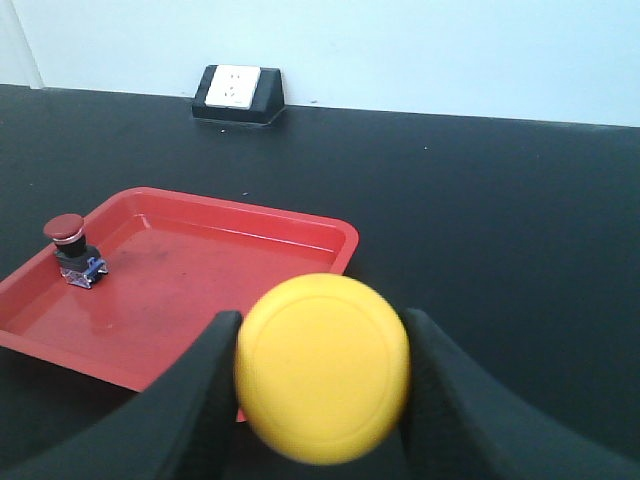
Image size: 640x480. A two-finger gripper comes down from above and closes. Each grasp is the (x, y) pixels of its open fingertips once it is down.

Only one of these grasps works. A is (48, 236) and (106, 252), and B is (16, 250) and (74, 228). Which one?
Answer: A

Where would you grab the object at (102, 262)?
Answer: [[42, 256], [101, 235]]

